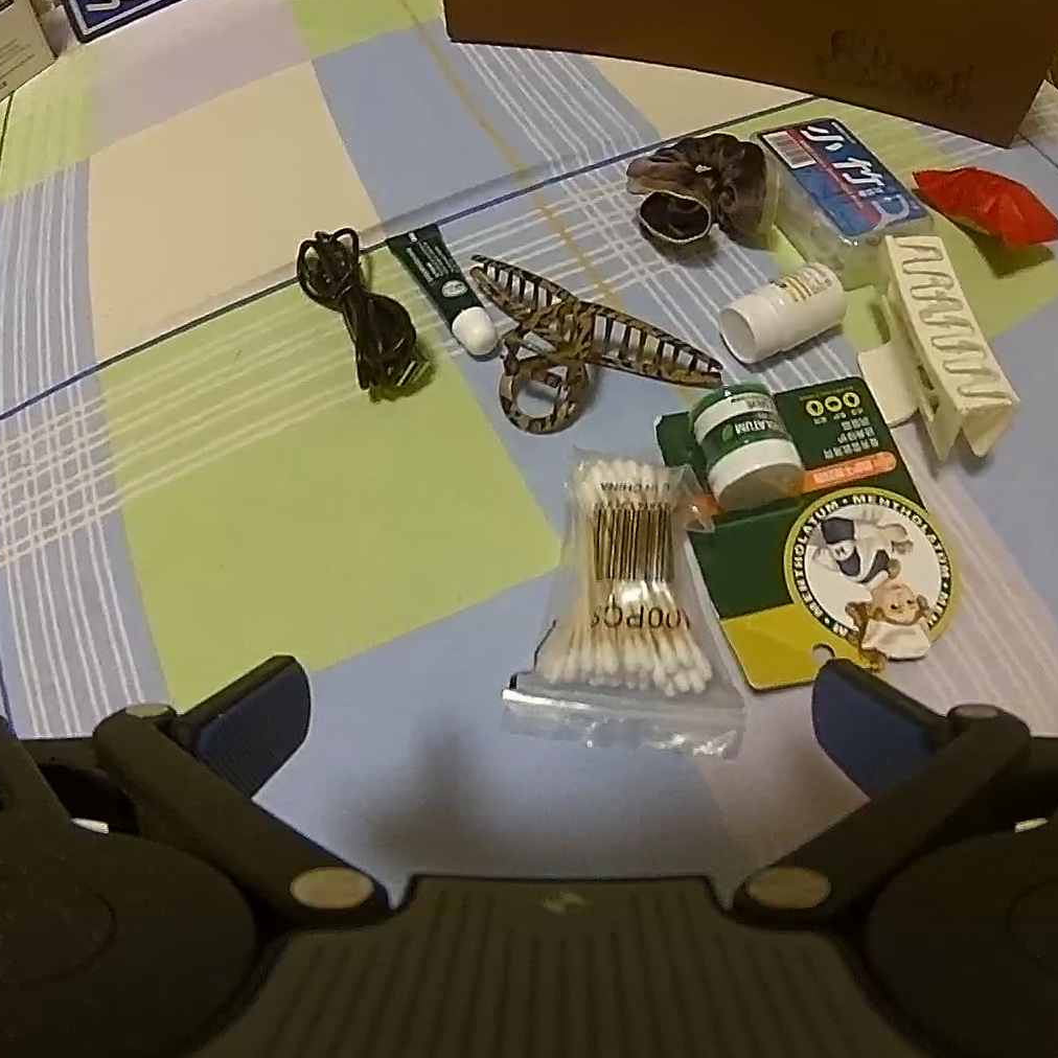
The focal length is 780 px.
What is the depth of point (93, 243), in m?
0.348
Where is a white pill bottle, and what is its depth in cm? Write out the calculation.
Position in the image: (780, 309)
Endpoints: (767, 283), (799, 347)
Apparent span = sqrt((799 - 767)^2 + (347 - 283)^2) = 72 px
Actual span ≈ 2.8 cm
Depth = focal length * actual span / apparent span = 780 * 2.8 / 72 = 30.3 cm
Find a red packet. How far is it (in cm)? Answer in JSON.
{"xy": [989, 202], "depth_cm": 31.8}
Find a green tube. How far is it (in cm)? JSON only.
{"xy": [442, 283], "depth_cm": 31.7}
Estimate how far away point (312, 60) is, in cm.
41.4
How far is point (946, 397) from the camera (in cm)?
24.6
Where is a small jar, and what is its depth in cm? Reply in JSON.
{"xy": [749, 449], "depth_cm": 25.2}
